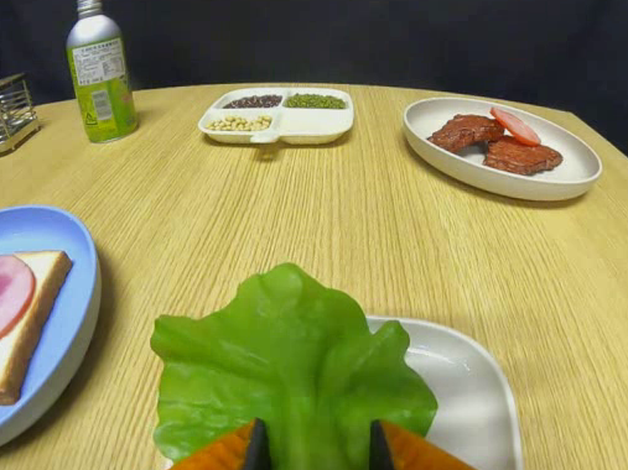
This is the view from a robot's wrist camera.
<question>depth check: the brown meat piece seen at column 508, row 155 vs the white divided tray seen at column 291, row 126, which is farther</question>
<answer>The white divided tray.</answer>
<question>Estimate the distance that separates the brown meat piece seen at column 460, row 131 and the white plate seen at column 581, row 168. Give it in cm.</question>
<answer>13.3 centimeters.</answer>
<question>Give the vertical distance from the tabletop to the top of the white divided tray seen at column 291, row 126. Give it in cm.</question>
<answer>1.9 centimeters.</answer>
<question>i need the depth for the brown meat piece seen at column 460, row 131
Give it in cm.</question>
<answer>33.9 centimeters.</answer>
